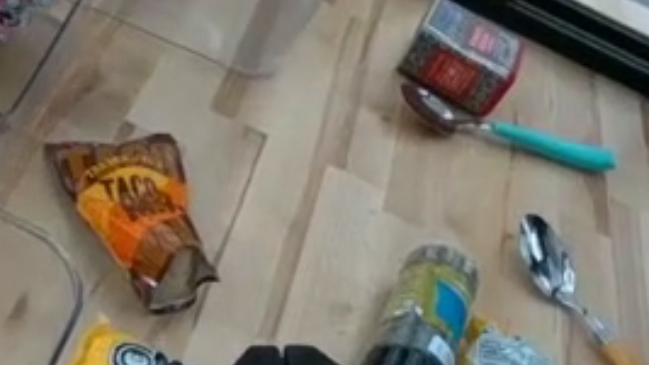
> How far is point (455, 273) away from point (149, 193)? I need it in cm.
17.7 centimeters
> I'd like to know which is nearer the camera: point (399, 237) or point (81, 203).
point (81, 203)
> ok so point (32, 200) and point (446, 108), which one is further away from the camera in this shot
point (446, 108)
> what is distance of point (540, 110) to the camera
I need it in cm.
69.2 centimeters
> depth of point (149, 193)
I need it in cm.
43.7 centimeters
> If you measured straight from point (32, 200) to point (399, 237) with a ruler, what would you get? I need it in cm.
23.2 centimeters
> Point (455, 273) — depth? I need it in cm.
45.1 centimeters
